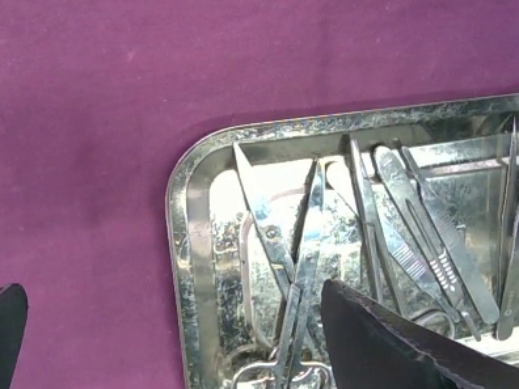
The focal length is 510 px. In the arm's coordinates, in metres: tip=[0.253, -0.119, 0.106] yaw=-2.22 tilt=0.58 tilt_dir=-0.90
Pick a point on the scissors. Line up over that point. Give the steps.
Scissors: at (286, 370)
Spot straight below the gripper: (149, 203)
Offset right in the image: about 0.072 m
Offset up in the image: about -0.095 m
Image right, in the arm's axes = (cos(yaw), sin(yaw)) = (cos(-2.22), sin(-2.22)) = (-0.605, -0.797)
Image up, in the arm's axes = (-sin(yaw), cos(yaw)) = (0.797, -0.605)
Move = offset right * image right + offset up * image up = 0.072 * (-0.605, -0.797) + (-0.095) * (0.797, -0.605) = (-0.119, 0.000) m
Goal = tip + move = (0.253, -0.119) + (-0.119, 0.000) = (0.134, -0.119) m
Length of the move = sqrt((-0.119)^2 + 0.000^2) = 0.119 m
Lined up before the move (within 0.02 m)? 0.119 >= 0.02, so no
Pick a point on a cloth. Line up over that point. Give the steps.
Cloth: at (3, 59)
Spot straight below the gripper: (149, 203)
Offset right in the image: about -0.058 m
Offset up in the image: about 0.064 m
Image right, in the arm's axes = (cos(yaw), sin(yaw)) = (cos(-2.22), sin(-2.22)) = (-0.605, -0.797)
Image up, in the arm's axes = (-sin(yaw), cos(yaw)) = (0.797, -0.605)
Move = offset right * image right + offset up * image up = -0.058 * (-0.605, -0.797) + 0.064 * (0.797, -0.605) = (0.086, 0.008) m
Goal = tip + move = (0.253, -0.119) + (0.086, 0.008) = (0.339, -0.111) m
Length of the move = sqrt(0.086^2 + 0.008^2) = 0.086 m
Lined up before the move (within 0.02 m)? 0.086 >= 0.02, so no
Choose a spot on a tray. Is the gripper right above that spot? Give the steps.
Tray: at (227, 291)
Spot straight below the gripper: (149, 203)
Offset right in the image: about 0.038 m
Offset up in the image: about -0.047 m
Image right, in the arm's axes = (cos(yaw), sin(yaw)) = (cos(-2.22), sin(-2.22)) = (-0.605, -0.797)
Image up, in the arm's axes = (-sin(yaw), cos(yaw)) = (0.797, -0.605)
Move = offset right * image right + offset up * image up = 0.038 * (-0.605, -0.797) + (-0.047) * (0.797, -0.605) = (-0.060, -0.002) m
Goal = tip + move = (0.253, -0.119) + (-0.060, -0.002) = (0.193, -0.121) m
Length of the move = sqrt((-0.060)^2 + (-0.002)^2) = 0.060 m
Lined up (within 0.02 m)? 0.060 >= 0.02, so no
